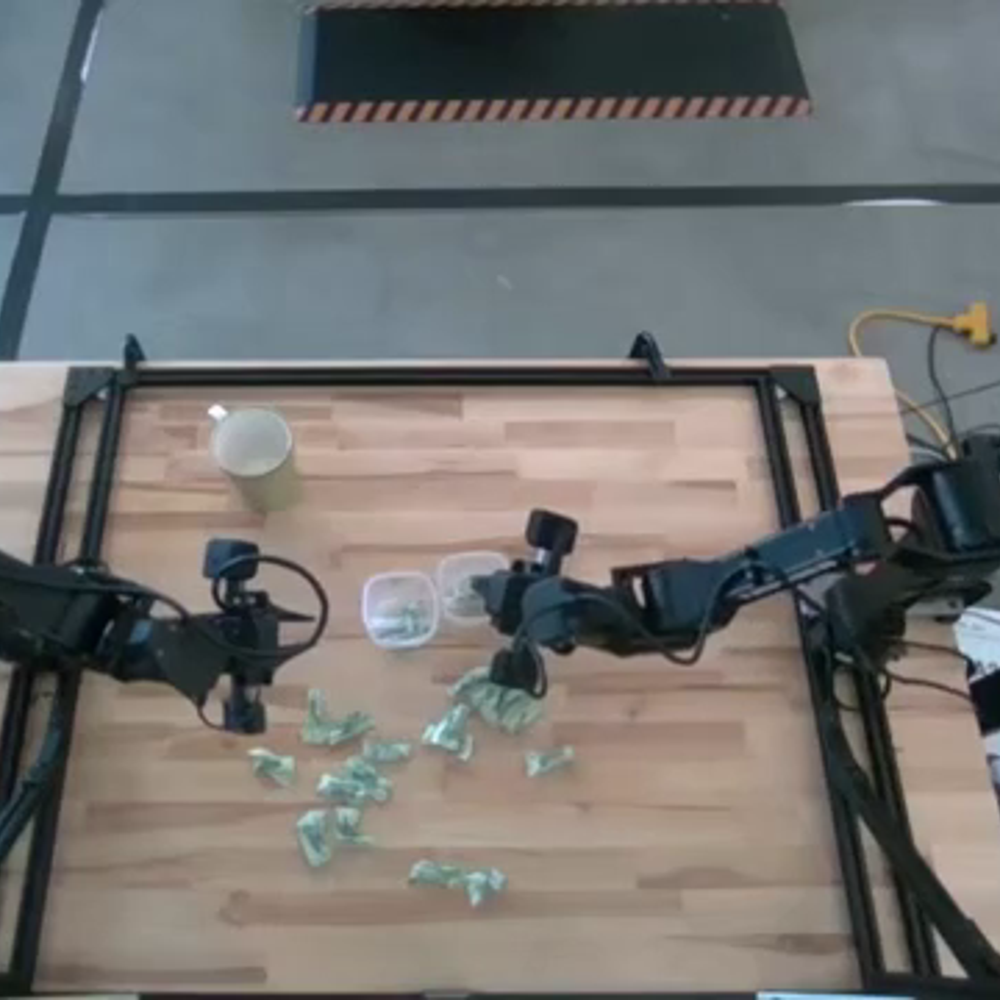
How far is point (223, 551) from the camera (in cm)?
86.8
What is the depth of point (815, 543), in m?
0.714
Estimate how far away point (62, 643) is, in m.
0.742
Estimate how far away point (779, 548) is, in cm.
73.9
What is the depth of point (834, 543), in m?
0.702
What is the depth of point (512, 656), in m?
0.912
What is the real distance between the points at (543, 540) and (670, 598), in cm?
15.7
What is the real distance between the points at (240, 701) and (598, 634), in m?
0.343
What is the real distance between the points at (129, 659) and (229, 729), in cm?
14.6
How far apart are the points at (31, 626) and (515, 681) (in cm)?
46.5
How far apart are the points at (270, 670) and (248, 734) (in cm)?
6.3
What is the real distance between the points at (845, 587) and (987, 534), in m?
0.254
